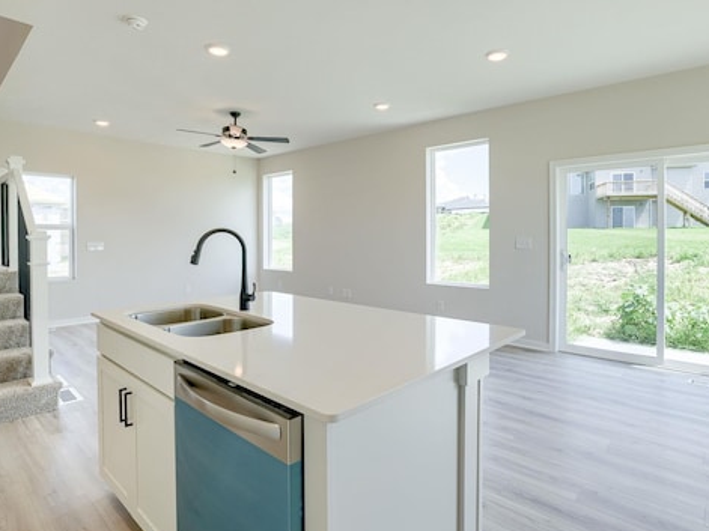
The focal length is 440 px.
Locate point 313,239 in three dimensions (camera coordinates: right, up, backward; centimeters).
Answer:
(-65, 42, -704)

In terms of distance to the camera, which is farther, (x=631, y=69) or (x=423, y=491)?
(x=631, y=69)

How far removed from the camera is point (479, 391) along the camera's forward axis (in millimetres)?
1504

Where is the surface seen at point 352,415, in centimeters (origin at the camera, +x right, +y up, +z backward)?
(0, -35, -104)

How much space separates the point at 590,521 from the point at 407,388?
139 centimetres

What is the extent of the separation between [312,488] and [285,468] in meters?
0.08

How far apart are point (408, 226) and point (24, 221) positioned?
405 centimetres

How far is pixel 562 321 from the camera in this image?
4.53 metres

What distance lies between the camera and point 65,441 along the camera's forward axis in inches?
106

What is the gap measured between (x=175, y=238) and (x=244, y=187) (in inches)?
60.5

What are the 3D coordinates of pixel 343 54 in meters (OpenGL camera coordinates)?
(-0.08, 1.66, -3.39)

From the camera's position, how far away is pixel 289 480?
1.04 m

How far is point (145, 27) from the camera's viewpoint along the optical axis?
115 inches

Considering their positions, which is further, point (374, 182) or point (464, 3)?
point (374, 182)

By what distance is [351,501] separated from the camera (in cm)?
106

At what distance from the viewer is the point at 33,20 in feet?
9.22

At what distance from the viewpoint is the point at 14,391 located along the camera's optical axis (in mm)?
2997

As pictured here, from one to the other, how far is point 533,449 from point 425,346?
1549mm

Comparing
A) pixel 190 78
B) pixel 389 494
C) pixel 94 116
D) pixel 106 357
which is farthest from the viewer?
pixel 94 116

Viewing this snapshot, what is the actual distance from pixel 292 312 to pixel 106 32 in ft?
8.12

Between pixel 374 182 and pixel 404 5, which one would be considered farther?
pixel 374 182

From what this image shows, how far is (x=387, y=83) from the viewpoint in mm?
4043

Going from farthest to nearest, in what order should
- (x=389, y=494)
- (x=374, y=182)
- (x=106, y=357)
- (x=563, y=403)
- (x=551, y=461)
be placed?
1. (x=374, y=182)
2. (x=563, y=403)
3. (x=551, y=461)
4. (x=106, y=357)
5. (x=389, y=494)
